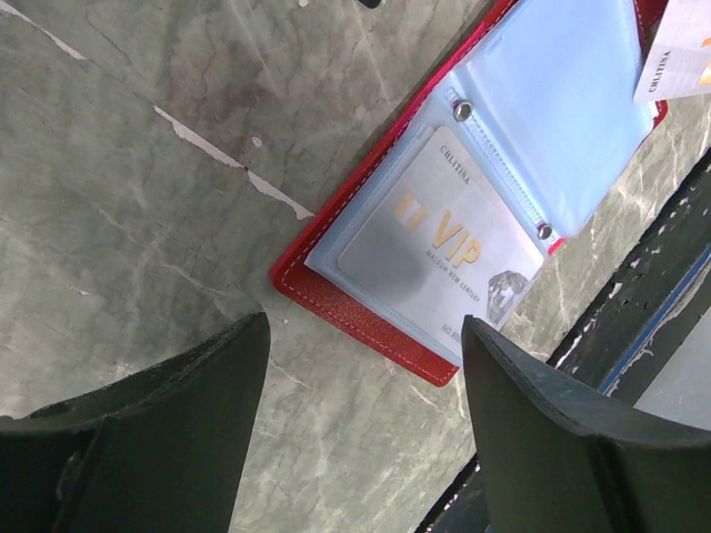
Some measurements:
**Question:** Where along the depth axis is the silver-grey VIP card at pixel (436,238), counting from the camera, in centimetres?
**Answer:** Depth: 15.9 centimetres.

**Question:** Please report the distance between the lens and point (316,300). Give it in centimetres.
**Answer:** That's 15.5 centimetres.

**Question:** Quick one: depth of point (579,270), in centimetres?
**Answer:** Roughly 22.9 centimetres.

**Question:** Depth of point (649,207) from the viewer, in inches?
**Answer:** Its depth is about 9.3 inches.

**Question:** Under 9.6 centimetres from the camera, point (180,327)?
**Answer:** No

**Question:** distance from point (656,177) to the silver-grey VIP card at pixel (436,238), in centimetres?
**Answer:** Around 14.3 centimetres.

